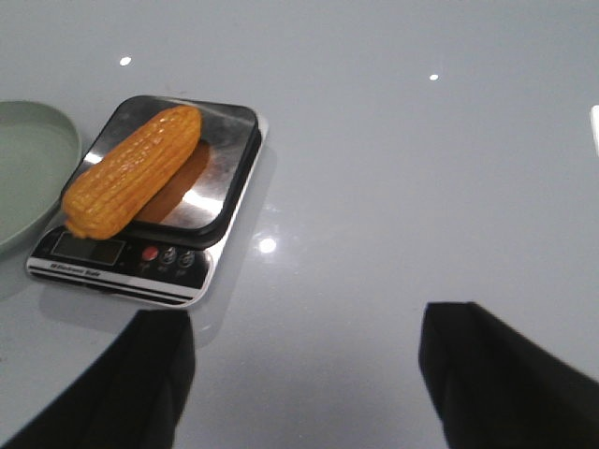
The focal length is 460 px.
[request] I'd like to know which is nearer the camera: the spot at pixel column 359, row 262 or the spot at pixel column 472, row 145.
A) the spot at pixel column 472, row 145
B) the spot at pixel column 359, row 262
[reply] B) the spot at pixel column 359, row 262
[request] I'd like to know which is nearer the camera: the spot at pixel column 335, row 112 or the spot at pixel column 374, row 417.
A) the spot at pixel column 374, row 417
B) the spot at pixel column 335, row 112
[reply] A) the spot at pixel column 374, row 417
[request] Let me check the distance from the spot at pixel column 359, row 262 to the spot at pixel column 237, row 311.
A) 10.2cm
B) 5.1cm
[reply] A) 10.2cm
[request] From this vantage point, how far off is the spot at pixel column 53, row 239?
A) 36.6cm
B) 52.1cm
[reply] A) 36.6cm
